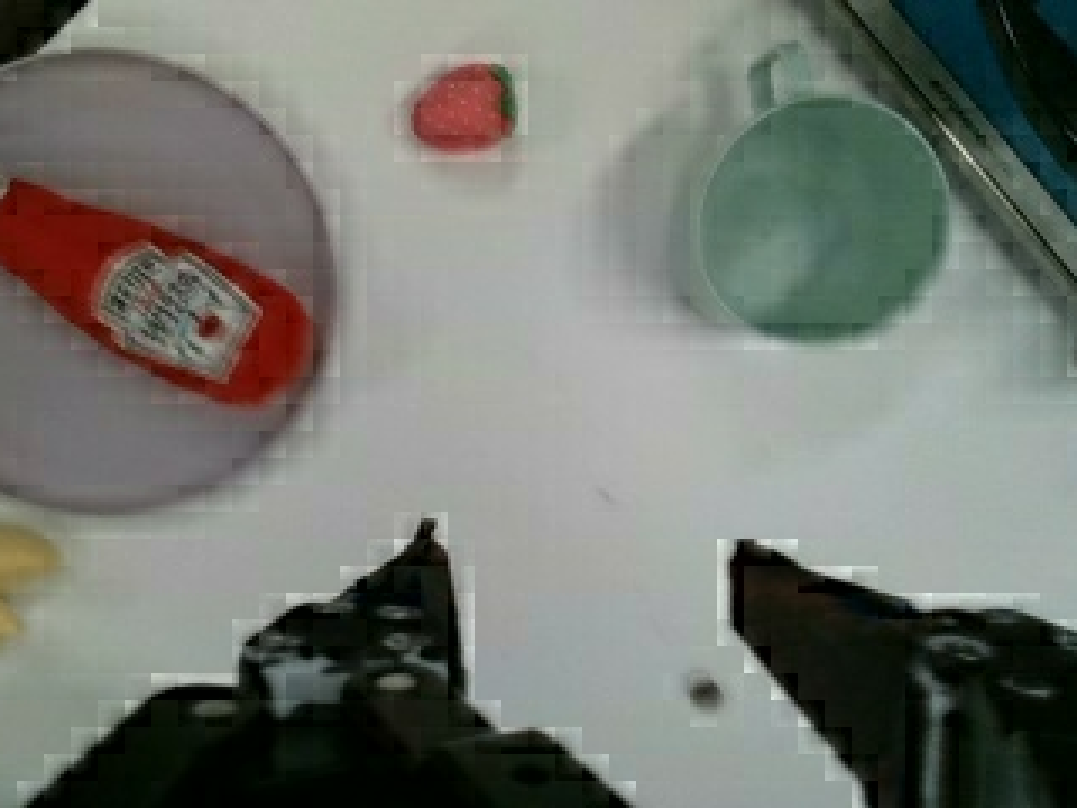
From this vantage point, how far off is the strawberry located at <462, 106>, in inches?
about 23.8 in
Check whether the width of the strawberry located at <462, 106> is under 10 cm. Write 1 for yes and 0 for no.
1
